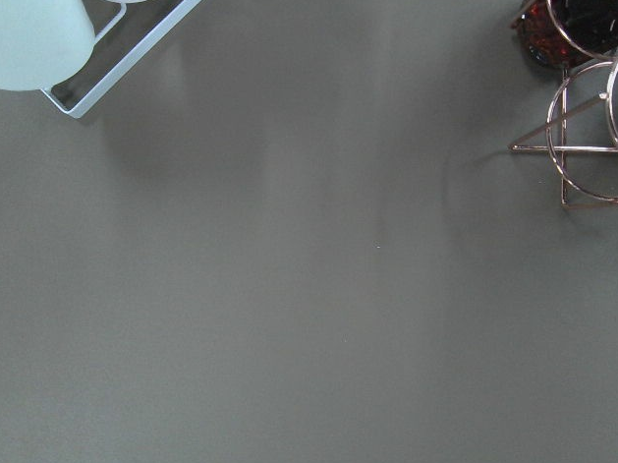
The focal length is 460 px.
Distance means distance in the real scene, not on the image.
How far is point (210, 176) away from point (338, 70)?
0.125 meters

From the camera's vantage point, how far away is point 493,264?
0.343m

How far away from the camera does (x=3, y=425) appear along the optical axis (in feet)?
1.113

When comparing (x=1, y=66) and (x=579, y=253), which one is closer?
(x=1, y=66)

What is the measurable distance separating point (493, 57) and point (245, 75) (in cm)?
18.8

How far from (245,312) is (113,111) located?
180mm

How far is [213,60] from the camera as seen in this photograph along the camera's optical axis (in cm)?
34.6

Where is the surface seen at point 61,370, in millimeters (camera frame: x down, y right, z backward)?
(104, -185, -340)

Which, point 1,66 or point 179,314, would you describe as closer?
point 1,66

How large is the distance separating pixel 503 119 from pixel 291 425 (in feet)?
0.916

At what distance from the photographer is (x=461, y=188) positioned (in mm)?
344

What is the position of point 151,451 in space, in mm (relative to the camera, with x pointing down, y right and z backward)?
(164, -117, -339)

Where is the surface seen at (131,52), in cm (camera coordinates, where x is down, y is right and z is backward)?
(-13.2, -13.1, -33.9)

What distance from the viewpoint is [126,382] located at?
340 millimetres

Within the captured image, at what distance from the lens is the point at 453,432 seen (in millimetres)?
340

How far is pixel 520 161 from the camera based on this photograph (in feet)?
1.129

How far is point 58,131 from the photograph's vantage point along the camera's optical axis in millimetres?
344

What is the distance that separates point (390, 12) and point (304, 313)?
0.236 metres

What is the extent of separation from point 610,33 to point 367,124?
17.0 cm

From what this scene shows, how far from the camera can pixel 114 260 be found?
34.2 centimetres

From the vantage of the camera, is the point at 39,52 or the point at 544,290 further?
the point at 544,290
